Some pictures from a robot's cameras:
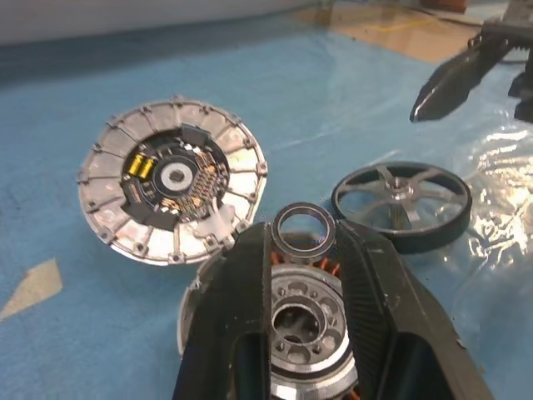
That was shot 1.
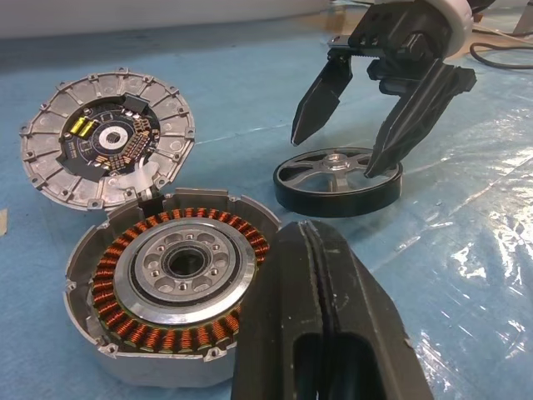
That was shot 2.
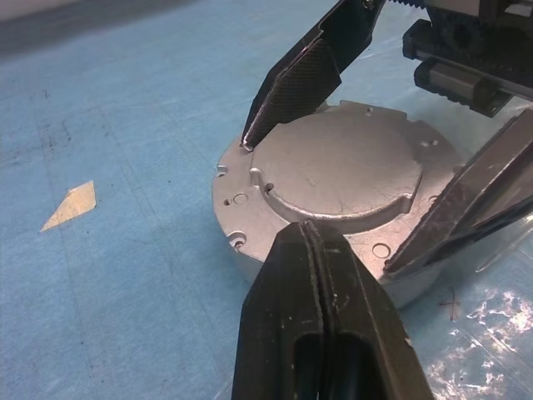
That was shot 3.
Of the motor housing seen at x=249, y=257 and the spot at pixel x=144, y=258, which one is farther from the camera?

the spot at pixel x=144, y=258

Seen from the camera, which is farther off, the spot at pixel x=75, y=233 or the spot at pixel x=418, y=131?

the spot at pixel x=75, y=233

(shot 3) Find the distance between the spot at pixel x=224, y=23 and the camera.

0.345 m

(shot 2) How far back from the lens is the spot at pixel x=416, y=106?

0.181 m

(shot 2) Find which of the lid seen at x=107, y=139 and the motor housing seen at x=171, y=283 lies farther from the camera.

the lid

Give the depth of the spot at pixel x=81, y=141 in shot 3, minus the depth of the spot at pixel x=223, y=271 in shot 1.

0.149 m

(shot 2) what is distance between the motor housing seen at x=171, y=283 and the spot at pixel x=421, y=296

0.128 m

